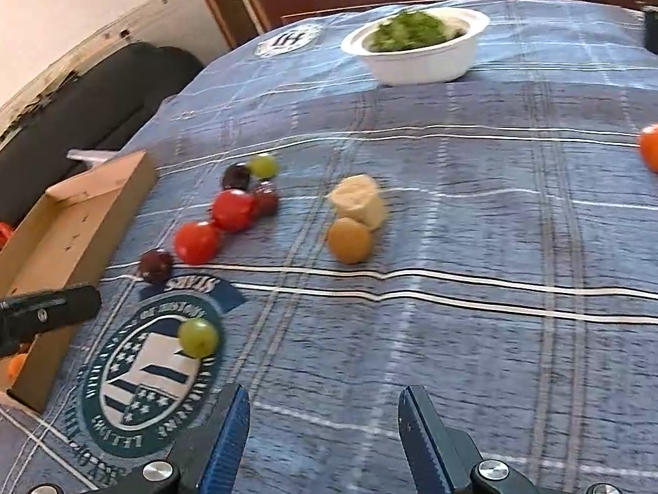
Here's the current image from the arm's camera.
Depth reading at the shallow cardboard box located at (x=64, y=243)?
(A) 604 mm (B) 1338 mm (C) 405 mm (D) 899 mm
C
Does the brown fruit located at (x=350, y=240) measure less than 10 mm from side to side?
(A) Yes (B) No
B
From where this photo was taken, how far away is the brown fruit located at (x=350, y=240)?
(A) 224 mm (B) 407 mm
A
